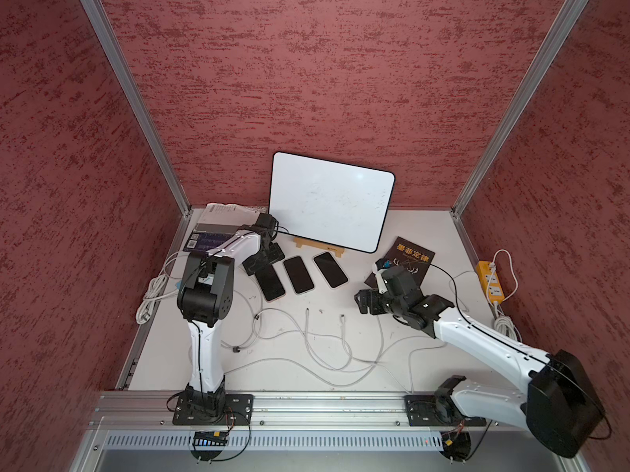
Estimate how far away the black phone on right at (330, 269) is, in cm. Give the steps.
Edge pixels: (318, 253), (341, 285)
Real size: about 15.0 cm
Size in pixels = sqrt((341 - 318)^2 + (285 - 253)^2) = 39 px
Focal length: about 290 px
Depth = focal length * real size / size in pixels = 290 * 15.0 / 39 = 111.5 cm
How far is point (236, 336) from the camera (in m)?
0.882
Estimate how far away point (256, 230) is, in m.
0.758
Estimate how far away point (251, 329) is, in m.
0.894
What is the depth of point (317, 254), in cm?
106.8
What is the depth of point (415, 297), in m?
0.655
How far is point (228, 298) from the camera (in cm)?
58.3
